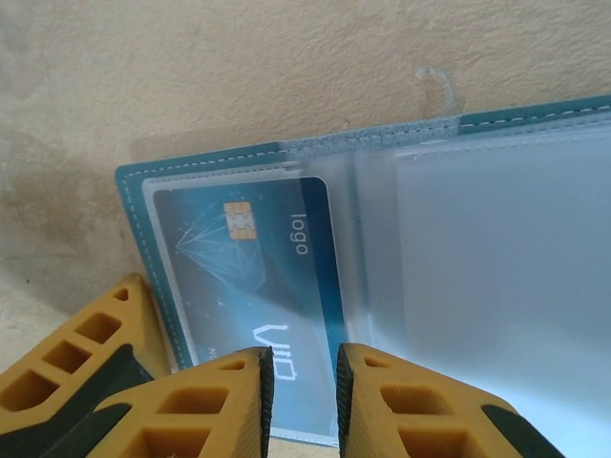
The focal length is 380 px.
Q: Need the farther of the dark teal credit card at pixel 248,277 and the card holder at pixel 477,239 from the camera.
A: dark teal credit card
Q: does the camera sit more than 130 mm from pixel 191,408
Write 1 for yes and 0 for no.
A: 0
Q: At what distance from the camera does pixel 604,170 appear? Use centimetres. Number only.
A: 7.3
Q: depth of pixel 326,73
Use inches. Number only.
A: 3.7
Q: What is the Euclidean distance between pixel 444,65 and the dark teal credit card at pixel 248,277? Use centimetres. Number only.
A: 7.5
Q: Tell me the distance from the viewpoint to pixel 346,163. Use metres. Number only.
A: 0.092
